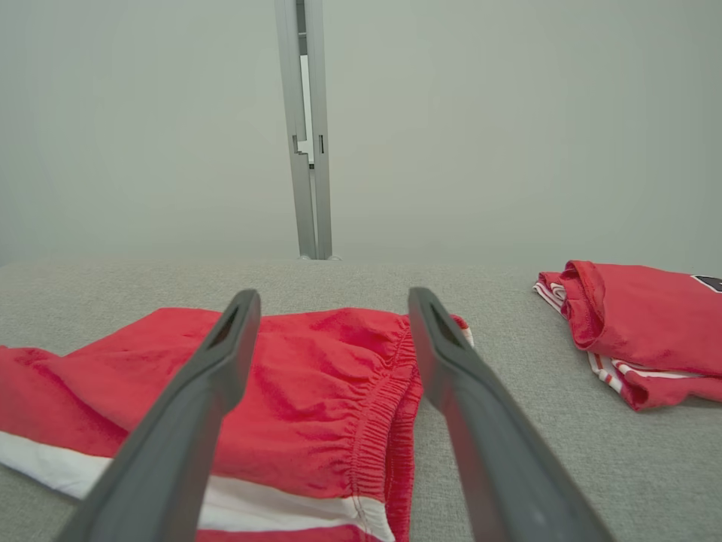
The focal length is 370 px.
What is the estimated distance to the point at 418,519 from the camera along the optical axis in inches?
8.34

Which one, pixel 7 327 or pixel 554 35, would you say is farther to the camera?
pixel 554 35

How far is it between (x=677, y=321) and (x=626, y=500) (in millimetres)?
172

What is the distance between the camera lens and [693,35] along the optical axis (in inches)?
24.33

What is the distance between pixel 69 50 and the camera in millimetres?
691

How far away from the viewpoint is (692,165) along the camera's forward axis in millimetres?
699

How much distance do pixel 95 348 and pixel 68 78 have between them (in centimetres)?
77.5

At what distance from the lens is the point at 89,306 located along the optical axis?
397 millimetres

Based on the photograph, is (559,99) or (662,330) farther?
(559,99)

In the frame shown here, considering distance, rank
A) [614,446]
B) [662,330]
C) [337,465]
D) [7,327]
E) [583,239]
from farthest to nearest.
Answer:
1. [583,239]
2. [7,327]
3. [662,330]
4. [614,446]
5. [337,465]

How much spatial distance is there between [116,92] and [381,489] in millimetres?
895

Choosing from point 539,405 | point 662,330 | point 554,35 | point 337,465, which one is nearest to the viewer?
point 337,465

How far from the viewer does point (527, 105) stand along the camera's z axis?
68.0 centimetres

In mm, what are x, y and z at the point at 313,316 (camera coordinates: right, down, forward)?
(-43, 41, 331)

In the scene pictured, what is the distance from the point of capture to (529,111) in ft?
2.244

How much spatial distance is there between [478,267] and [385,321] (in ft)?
0.795

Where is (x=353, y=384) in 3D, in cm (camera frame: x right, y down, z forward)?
(-0.5, 7.3, 24.2)

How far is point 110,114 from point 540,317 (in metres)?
0.891

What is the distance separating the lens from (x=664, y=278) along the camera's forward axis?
1.278ft

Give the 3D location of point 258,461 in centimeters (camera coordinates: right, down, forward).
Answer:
(-5.4, 10.0, 19.0)

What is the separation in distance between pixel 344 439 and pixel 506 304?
0.891 feet

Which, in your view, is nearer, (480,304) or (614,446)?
(614,446)

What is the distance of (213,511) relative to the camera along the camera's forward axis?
8.08 inches
